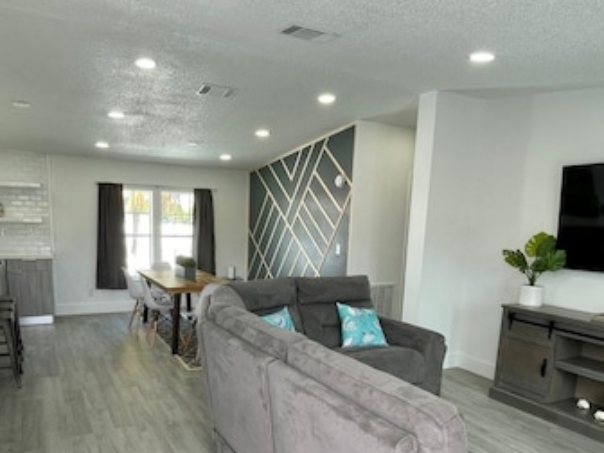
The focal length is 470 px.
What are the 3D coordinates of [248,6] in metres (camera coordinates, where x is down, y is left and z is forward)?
(-1.04, 0.27, 2.53)

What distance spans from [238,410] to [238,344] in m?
0.32

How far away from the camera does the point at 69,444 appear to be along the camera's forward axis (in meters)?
2.71

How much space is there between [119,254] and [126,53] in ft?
15.1

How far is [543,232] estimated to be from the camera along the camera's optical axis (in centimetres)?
391

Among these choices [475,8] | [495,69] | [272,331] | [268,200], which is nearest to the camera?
[272,331]

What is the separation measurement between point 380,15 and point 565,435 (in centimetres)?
292

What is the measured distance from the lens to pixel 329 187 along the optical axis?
5702 mm

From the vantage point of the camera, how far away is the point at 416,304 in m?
4.19

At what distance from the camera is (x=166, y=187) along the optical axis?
25.2ft

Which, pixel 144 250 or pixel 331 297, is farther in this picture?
pixel 144 250

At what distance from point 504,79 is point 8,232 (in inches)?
256

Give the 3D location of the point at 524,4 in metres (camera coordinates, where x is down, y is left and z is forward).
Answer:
(-0.98, -1.01, 2.43)

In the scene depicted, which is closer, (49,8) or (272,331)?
(272,331)

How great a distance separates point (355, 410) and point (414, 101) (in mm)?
3549

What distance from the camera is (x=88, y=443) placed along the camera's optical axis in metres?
2.75

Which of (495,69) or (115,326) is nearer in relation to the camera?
(495,69)

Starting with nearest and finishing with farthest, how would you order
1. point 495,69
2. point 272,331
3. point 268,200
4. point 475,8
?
point 272,331 → point 475,8 → point 495,69 → point 268,200

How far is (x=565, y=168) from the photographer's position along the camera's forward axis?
3.89 meters

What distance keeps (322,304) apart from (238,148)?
3187 mm

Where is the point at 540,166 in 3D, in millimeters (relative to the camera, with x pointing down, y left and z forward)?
(-442, -1966, 4167)

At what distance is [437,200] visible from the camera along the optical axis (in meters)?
4.21

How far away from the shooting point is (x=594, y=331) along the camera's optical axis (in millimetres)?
3227
